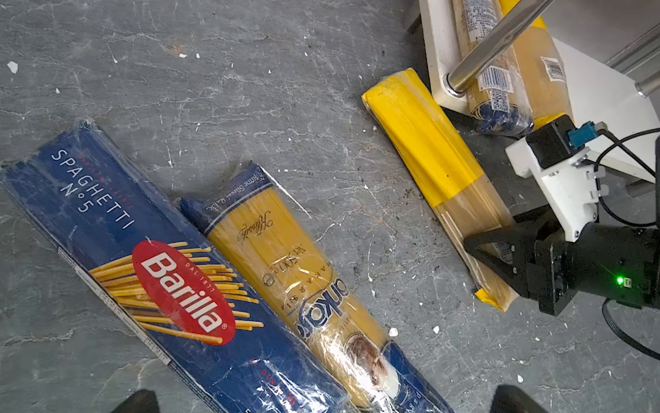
<question>Who's farther from the camera here, the dark blue box located at [178, 291] or the blue-ended bag located at [315, 307]?</question>
<answer>the blue-ended bag</answer>
<question>Who's farther from the camera here, the surface at [192, 338] or the surface at [569, 398]?</question>
<answer>the surface at [569, 398]</answer>
<question>Who's farther from the camera here, the spaghetti bag located at [436, 164] or the surface at [561, 141]?</question>
<answer>the spaghetti bag located at [436, 164]</answer>
